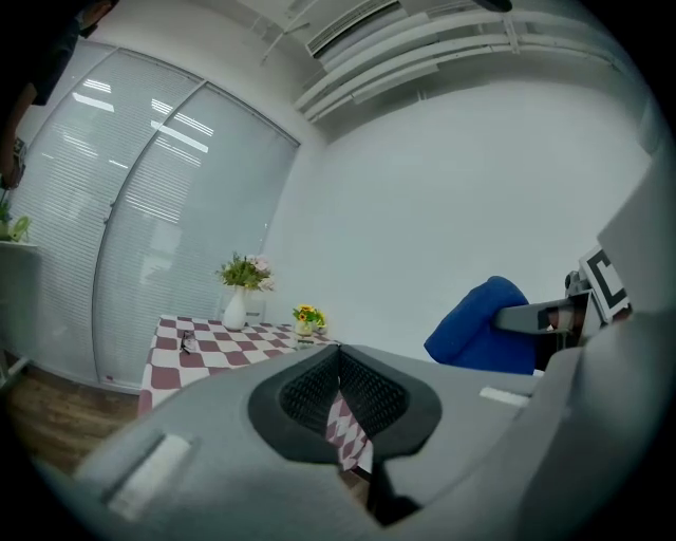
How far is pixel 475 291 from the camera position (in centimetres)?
16.7

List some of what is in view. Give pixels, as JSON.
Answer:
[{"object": "cloth", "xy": [485, 328]}]

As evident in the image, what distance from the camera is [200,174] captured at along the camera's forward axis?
786 mm

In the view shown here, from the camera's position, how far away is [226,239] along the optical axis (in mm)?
980

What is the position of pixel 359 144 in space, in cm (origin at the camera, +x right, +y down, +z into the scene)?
(19.7, -111.9, 120.3)

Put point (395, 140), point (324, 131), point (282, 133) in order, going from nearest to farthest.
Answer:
point (395, 140) < point (282, 133) < point (324, 131)

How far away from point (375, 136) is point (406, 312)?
138.5 centimetres

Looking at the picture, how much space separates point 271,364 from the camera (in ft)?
0.253

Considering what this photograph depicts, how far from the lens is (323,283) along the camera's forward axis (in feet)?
3.382

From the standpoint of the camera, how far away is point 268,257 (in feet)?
3.976

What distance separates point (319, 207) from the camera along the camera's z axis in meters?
1.286

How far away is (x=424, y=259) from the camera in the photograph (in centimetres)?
67.2

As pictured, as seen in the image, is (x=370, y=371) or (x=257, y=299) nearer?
(x=370, y=371)

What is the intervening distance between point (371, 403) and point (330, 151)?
1.948 metres

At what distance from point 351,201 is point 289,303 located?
2.952ft

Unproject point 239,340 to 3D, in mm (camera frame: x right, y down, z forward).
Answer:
(-376, 275, 522)

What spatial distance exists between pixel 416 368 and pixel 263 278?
66.5 centimetres

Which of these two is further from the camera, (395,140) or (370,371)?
(395,140)
